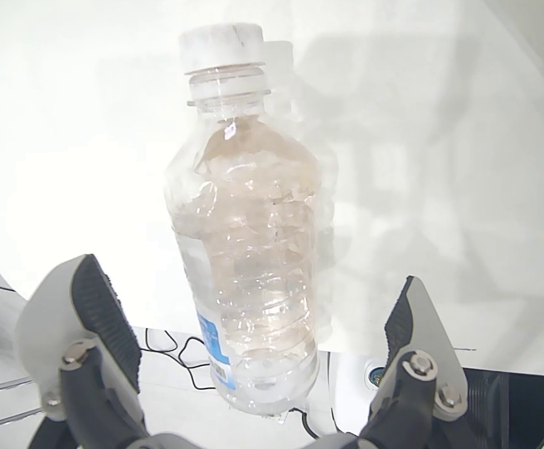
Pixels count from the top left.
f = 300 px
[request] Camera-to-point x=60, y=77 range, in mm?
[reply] 158 millimetres
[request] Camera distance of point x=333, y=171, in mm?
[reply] 157 millimetres
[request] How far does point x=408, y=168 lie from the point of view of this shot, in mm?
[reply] 151 millimetres
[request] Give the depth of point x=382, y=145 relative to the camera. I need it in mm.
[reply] 149 millimetres
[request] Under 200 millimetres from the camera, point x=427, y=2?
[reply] yes
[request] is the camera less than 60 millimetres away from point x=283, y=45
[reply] no
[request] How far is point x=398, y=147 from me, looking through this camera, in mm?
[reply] 148 millimetres
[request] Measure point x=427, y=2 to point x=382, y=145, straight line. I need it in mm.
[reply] 56 millimetres
